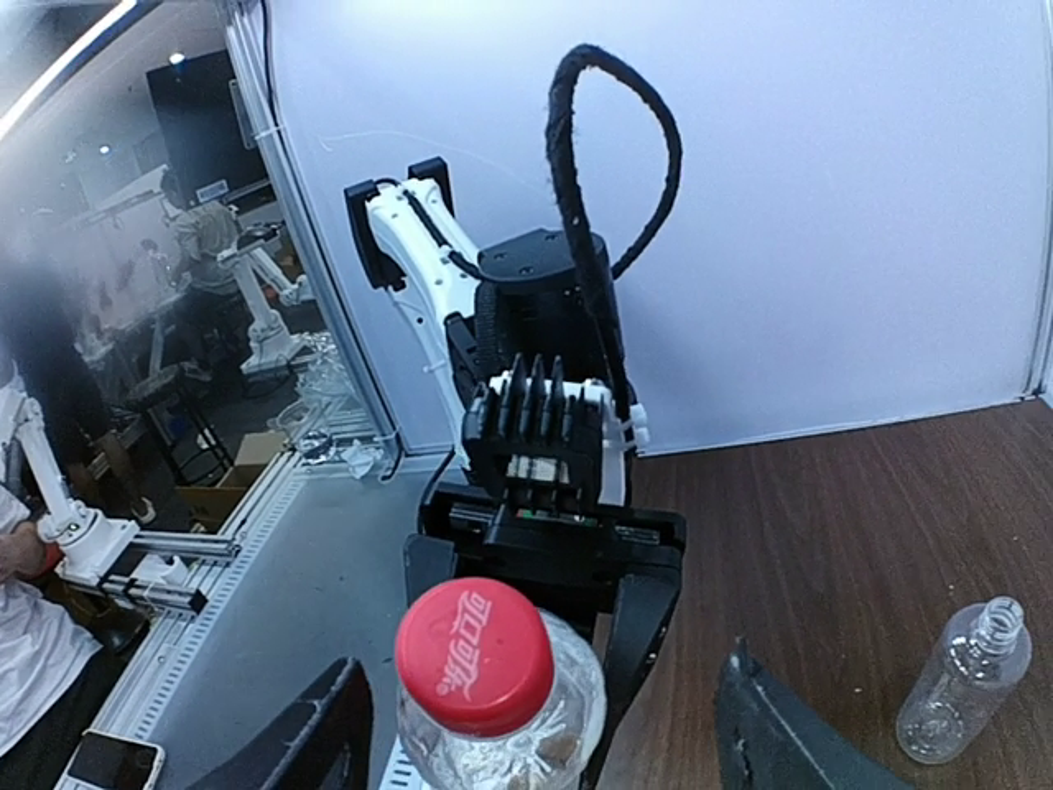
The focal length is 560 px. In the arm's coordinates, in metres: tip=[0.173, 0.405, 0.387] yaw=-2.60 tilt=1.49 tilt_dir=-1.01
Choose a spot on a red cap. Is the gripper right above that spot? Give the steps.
Red cap: at (474, 655)
Spot straight below the gripper: (543, 690)
Gap right in the image: about -0.011 m
Gap up in the image: about 0.003 m
Image right, in the arm's axes = (cos(yaw), sin(yaw)) = (cos(-2.60), sin(-2.60)) = (-0.857, -0.516)
Image up, in the arm's axes = (-sin(yaw), cos(yaw)) = (0.516, -0.857)
Move = gap right * image right + gap up * image up = -0.011 * (-0.857, -0.516) + 0.003 * (0.516, -0.857) = (0.011, 0.003) m
Goal = tip + move = (0.173, 0.405) + (0.011, 0.003) = (0.184, 0.408) m
Length of the move = sqrt(0.011^2 + 0.003^2) = 0.011 m
Lined up (within 0.02 m)? 0.011 < 0.02, so yes
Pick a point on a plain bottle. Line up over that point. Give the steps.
Plain bottle: at (966, 678)
Spot straight below the gripper: (543, 690)
Gap right in the image: about 0.219 m
Gap up in the image: about 0.073 m
Image right, in the arm's axes = (cos(yaw), sin(yaw)) = (cos(-2.60), sin(-2.60)) = (-0.857, -0.516)
Image up, in the arm's axes = (-sin(yaw), cos(yaw)) = (0.516, -0.857)
Move = gap right * image right + gap up * image up = 0.219 * (-0.857, -0.516) + 0.073 * (0.516, -0.857) = (-0.150, -0.176) m
Goal = tip + move = (0.173, 0.405) + (-0.150, -0.176) = (0.023, 0.229) m
Length of the move = sqrt((-0.150)^2 + (-0.176)^2) = 0.231 m
Lined up to begin with (within 0.02 m)? 0.231 >= 0.02, so no
